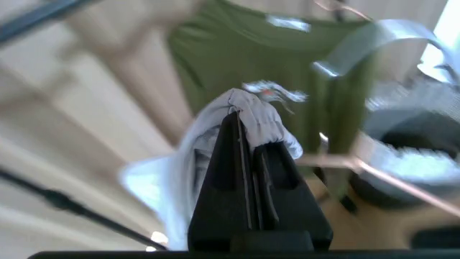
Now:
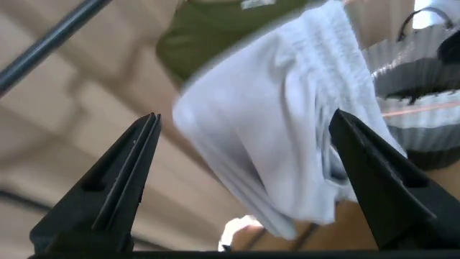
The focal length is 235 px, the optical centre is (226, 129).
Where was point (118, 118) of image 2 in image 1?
[109, 96]
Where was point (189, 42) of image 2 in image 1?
[205, 39]
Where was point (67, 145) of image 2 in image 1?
[45, 106]
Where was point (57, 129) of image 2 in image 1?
[38, 88]
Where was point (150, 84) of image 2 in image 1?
[151, 65]
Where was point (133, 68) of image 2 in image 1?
[137, 45]
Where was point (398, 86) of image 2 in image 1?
[390, 128]
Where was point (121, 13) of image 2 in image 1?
out of view
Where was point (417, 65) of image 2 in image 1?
[415, 115]
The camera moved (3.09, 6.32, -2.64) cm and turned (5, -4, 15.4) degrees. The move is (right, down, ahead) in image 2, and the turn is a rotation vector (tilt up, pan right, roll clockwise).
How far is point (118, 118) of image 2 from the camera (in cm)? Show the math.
In image 1: (109, 96)
Lens distortion: small
Corrected for the turn = (109, 96) rotated by (-5, 4, -15.4) degrees = (127, 146)
Shift in y = 146 - 118 = 28 px
Pixels from centre = 146 - 129 = 17 px
Depth = (focal length × move down - pixels from centre × move ahead) / shift = (235 × 6.32 - 17 × (-2.64)) / 28 = (1485.2 - (-44.88)) / 28 = 1530.08 / 28 = 54.6 cm
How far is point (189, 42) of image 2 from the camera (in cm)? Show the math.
In image 1: (205, 39)
Lens distortion: small
Corrected for the turn = (205, 39) rotated by (-5, 4, -15.4) degrees = (202, 68)
Shift in y = 68 - 42 = 26 px
Pixels from centre = 68 - 129 = -61 px
Depth = (focal length × move down - pixels from centre × move ahead) / shift = (235 × 6.32 - (-61) × (-2.64)) / 26 = (1485.2 - 161.04) / 26 = 1324.16 / 26 = 50.9 cm
